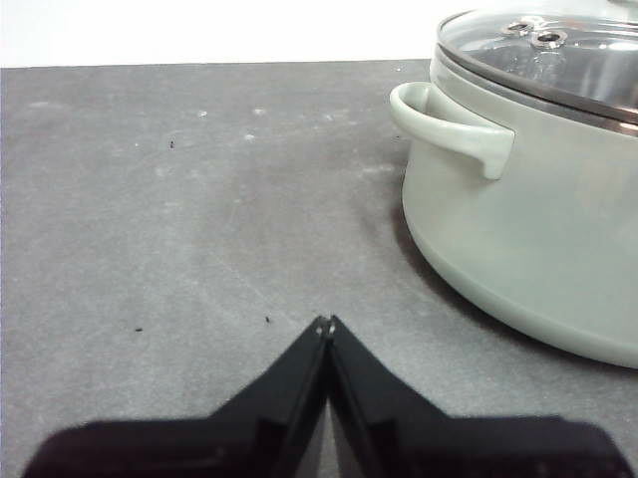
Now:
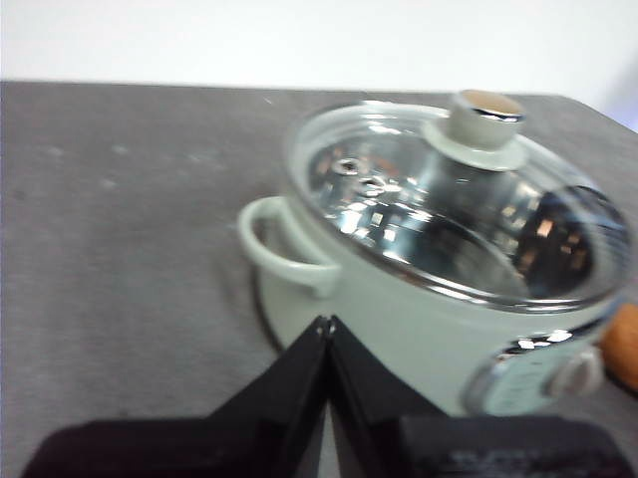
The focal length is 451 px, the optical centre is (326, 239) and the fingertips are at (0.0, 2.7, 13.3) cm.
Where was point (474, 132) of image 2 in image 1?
out of view
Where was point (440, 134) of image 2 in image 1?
out of view
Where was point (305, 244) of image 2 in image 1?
[467, 115]
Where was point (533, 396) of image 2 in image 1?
out of view
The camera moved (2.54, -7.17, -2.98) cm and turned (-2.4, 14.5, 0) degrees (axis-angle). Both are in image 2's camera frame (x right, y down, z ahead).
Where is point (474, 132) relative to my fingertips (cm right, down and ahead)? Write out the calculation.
In image 1: out of view, so can't triangulate
Estimated depth ~ 27.0 cm
Right of the camera = (x - centre x) * depth / focal length = (474 - 326) * 27.0 / 451 = 8.9 cm
Down from the camera = (y - centre y) * depth / focal length = (132 - 239) * 27.0 / 451 = -6.4 cm
From the fingertips = (right, down, depth) - fingertips = (8.9, -6.4, 27.0) - (0.0, 2.7, 13.3) = (8.9, -9.1, 13.7) cm
Would closing now pinch that exact spot? no
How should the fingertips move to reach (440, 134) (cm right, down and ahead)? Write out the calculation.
In image 1: out of view, so can't triangulate
Estimated depth ~ 28.2 cm
Right of the camera = (x - centre x) * depth / focal length = (440 - 326) * 28.2 / 451 = 7.1 cm
Down from the camera = (y - centre y) * depth / focal length = (134 - 239) * 28.2 / 451 = -6.6 cm
From the fingertips = (right, down, depth) - fingertips = (7.1, -6.6, 28.2) - (0.0, 2.7, 13.3) = (7.1, -9.3, 14.9) cm
Would closing now pinch that exact spot? no
